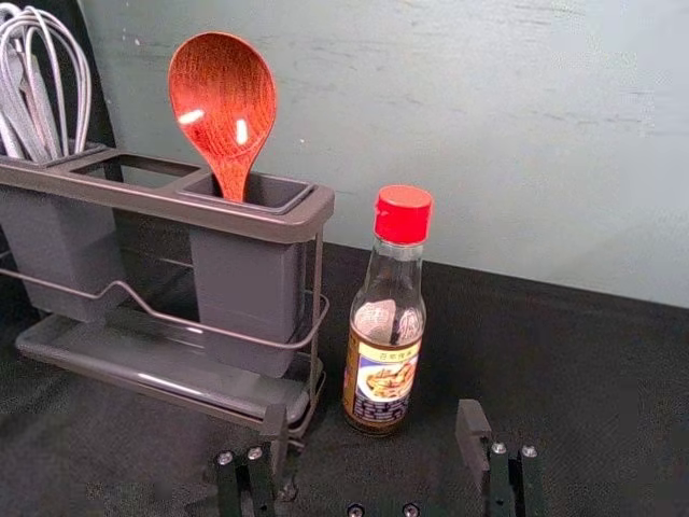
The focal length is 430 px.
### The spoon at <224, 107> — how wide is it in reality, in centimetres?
6.0 centimetres

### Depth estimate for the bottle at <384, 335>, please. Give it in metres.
0.243 metres

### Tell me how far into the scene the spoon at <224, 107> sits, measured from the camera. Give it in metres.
0.245 metres

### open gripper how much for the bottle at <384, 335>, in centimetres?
4.4 centimetres

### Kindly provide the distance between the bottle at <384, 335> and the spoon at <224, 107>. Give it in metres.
0.161 metres

